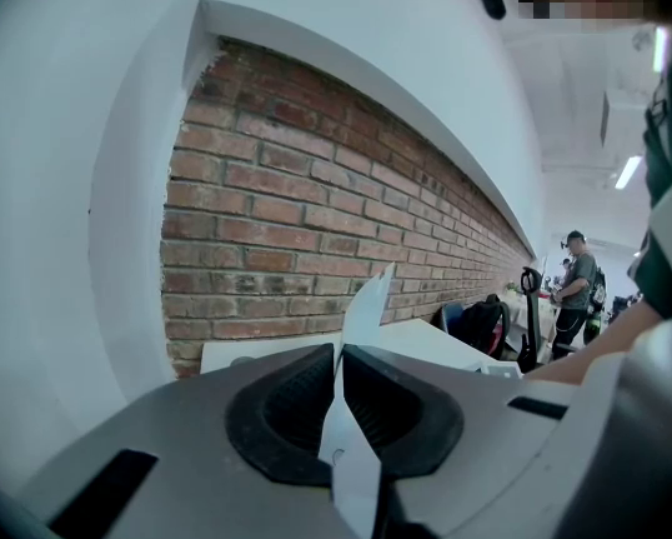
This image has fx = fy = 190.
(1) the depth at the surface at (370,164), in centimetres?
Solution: about 48.9 centimetres
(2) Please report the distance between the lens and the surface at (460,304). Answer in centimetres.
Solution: about 95.7 centimetres
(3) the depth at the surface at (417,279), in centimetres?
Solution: about 73.9 centimetres
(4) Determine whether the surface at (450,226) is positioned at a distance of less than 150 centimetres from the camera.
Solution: yes
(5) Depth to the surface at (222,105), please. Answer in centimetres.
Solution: about 27.4 centimetres
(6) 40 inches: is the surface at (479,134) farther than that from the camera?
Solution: no
